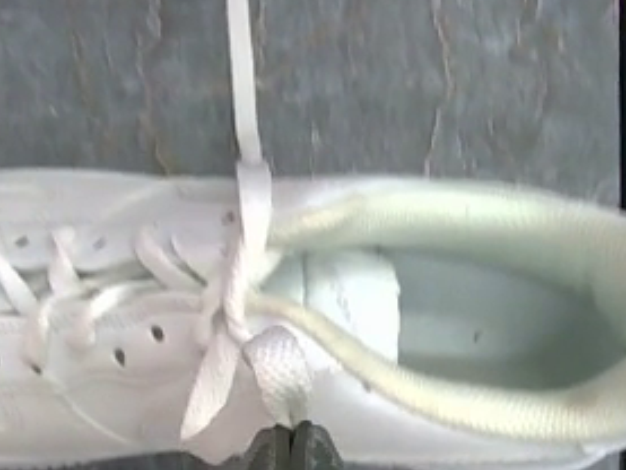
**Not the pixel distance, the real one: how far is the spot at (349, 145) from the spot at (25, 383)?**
15 centimetres

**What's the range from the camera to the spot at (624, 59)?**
35 centimetres

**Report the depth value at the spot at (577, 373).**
25 centimetres

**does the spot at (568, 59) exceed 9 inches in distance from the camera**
yes

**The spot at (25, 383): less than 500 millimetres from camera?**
yes

